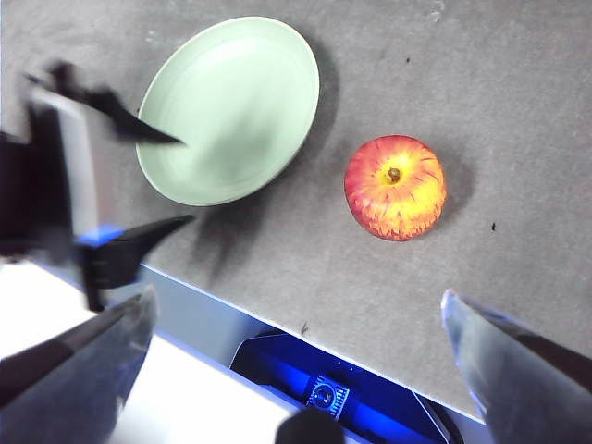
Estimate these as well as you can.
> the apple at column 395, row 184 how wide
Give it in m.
Roughly 0.066 m.
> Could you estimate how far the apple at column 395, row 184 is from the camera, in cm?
Roughly 27.5 cm from the viewpoint.
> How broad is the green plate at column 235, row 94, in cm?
That'd be about 20.1 cm.
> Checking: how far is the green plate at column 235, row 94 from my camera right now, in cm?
Around 43.4 cm.
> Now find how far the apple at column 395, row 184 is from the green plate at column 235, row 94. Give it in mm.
Roughly 233 mm.
